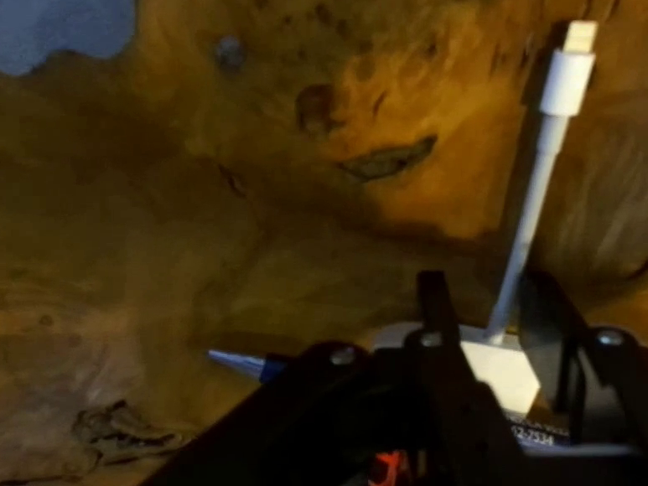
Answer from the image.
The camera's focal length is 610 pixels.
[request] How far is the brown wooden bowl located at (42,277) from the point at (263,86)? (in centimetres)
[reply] Going straight from the brown wooden bowl located at (42,277) to the point at (263,86) covers 7.7 cm.
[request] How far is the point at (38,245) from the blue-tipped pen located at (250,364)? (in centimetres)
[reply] Going straight from the point at (38,245) to the blue-tipped pen located at (250,364) covers 6.2 cm.
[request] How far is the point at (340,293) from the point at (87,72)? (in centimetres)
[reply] Going straight from the point at (340,293) to the point at (87,72) covers 8.2 cm.
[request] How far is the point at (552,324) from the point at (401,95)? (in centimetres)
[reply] Going straight from the point at (552,324) to the point at (401,95) covers 6.2 cm.
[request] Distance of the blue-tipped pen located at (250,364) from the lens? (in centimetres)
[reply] The range from the camera to the blue-tipped pen located at (250,364) is 17.3 cm.
